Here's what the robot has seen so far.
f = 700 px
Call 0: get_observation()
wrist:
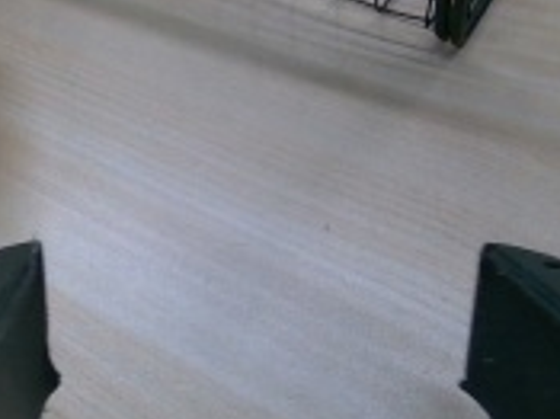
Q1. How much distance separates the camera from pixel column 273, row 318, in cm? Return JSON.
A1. {"result_cm": 14.6}

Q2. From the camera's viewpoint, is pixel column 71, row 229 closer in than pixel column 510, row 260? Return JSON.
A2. {"result": false}

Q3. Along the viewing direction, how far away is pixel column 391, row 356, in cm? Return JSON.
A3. {"result_cm": 13.9}

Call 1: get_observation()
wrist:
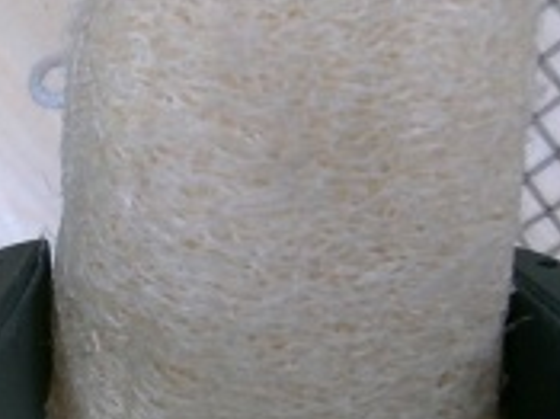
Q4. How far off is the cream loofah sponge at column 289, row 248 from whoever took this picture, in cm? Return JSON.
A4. {"result_cm": 7.0}

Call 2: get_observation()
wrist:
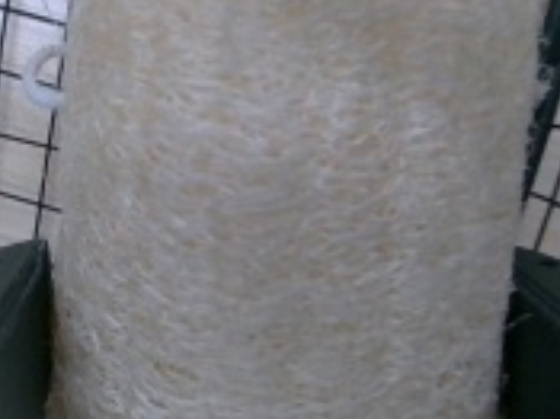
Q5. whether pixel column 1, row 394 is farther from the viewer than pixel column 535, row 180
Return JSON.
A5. {"result": false}

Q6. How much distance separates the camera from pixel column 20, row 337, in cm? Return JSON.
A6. {"result_cm": 7.9}

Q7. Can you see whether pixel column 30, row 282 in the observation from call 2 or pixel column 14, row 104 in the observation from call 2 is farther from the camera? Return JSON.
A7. {"result": "pixel column 14, row 104 in the observation from call 2"}

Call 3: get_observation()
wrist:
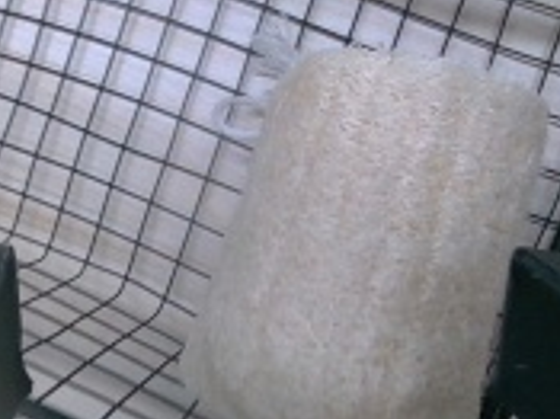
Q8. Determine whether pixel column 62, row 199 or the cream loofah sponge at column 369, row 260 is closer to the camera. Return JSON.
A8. {"result": "cream loofah sponge at column 369, row 260"}

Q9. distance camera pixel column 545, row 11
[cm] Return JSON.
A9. {"result_cm": 19.0}

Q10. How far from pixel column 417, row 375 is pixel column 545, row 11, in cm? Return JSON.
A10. {"result_cm": 10.9}

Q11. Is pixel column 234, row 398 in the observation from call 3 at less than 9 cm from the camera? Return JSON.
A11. {"result": false}

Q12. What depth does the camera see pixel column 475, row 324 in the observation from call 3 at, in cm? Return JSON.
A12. {"result_cm": 13.7}

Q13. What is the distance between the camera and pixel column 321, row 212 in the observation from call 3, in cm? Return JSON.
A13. {"result_cm": 13.5}

